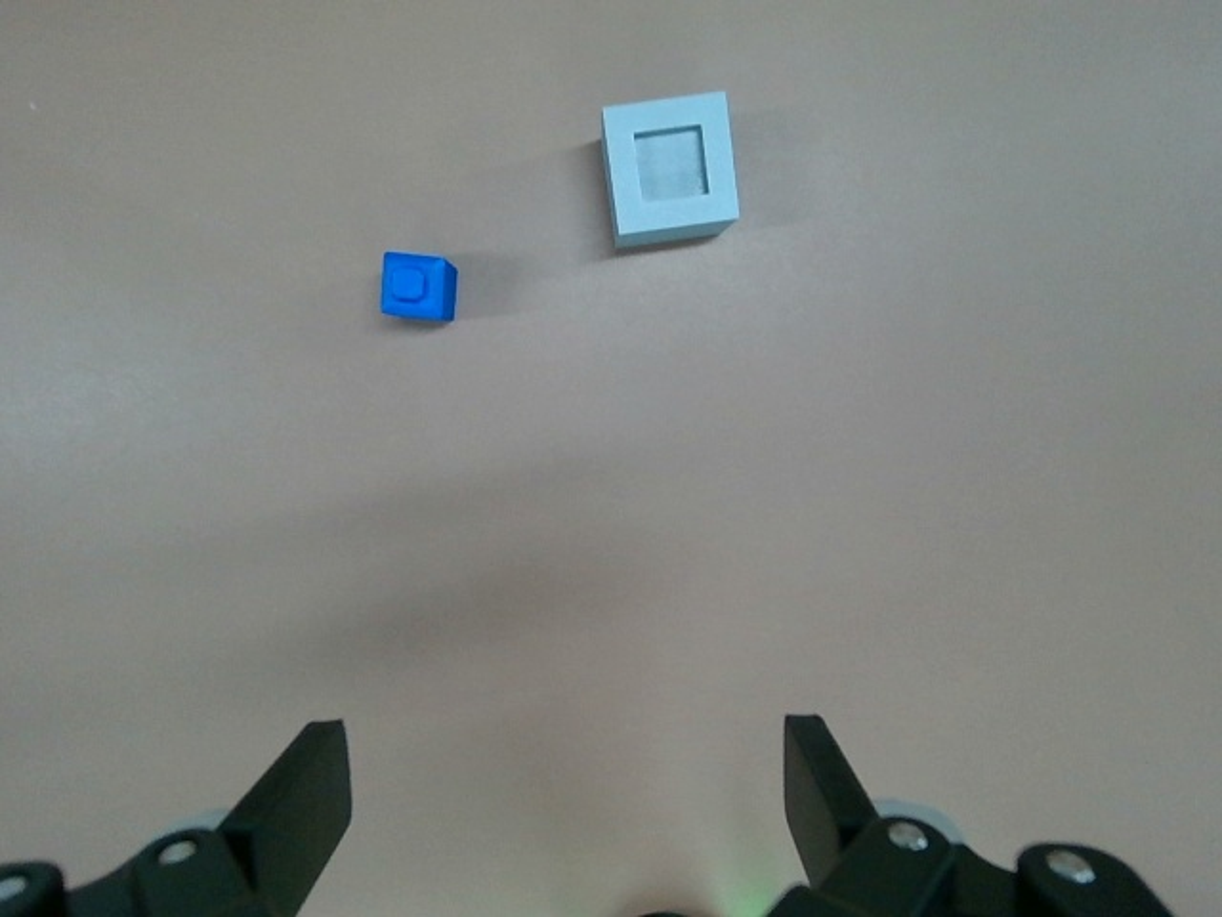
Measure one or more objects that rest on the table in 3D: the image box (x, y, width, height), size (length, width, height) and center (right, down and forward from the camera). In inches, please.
small blue cube: [380, 252, 78, 71]; [1.9, 1.9, 2.9]; [-5.8, -5.2, 22.8] in

